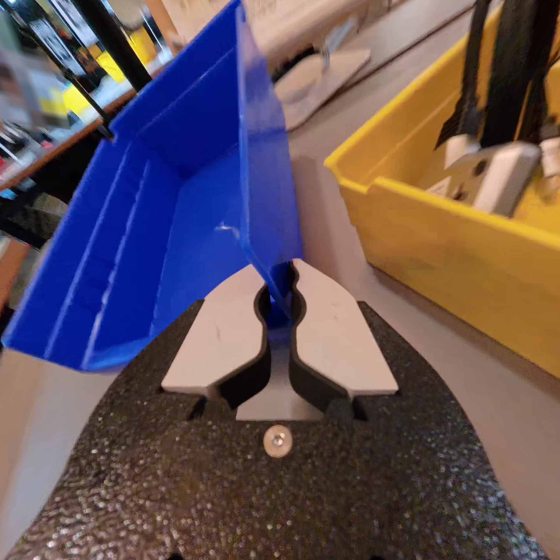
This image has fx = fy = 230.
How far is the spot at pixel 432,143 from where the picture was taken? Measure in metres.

around 0.173 m

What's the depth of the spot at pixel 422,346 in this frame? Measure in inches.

around 6.3 in

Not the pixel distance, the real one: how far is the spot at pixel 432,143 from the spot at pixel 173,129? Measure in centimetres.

around 29.0 cm

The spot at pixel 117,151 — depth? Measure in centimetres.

around 28.0 cm

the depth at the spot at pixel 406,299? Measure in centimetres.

around 18.0 cm

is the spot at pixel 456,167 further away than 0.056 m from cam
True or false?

true

